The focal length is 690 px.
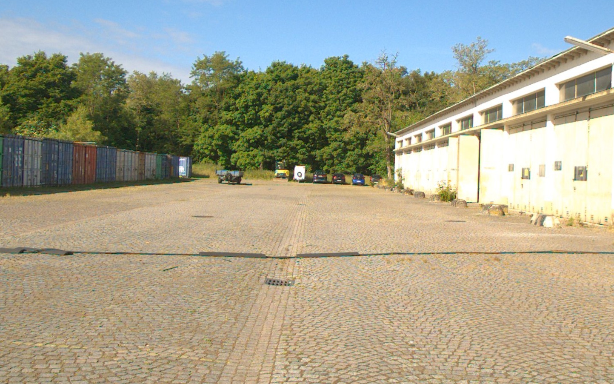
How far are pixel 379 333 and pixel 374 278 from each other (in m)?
3.64

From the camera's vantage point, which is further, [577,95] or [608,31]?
[577,95]

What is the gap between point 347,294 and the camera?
9.10m

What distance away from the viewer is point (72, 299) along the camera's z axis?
8.14 metres

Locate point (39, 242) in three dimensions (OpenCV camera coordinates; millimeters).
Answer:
(-5324, 959, 13912)

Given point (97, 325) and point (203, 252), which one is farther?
point (203, 252)

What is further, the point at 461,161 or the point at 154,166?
the point at 154,166

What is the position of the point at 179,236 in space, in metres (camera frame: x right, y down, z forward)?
(-2.89, 0.97, 15.81)

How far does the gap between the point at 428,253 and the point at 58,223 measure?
10.7 meters

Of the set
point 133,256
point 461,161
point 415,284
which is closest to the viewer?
point 415,284

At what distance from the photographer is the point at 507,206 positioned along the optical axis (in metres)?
26.0

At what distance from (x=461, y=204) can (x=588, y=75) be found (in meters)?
9.86

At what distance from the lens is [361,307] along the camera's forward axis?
8.19m

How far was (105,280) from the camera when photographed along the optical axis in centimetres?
945

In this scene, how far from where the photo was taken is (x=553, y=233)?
17.9 m

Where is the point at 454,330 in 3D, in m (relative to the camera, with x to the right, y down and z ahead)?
(1.53, 1.36, 7.08)

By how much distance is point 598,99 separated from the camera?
21.2 metres

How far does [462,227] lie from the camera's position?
776 inches

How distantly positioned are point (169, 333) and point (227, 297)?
2.02 m

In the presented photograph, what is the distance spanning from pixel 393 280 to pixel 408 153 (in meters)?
55.8

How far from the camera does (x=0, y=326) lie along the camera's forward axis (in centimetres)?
660

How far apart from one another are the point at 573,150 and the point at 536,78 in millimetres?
4767

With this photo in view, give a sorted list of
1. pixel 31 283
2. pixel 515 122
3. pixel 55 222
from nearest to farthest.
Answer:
1. pixel 31 283
2. pixel 55 222
3. pixel 515 122
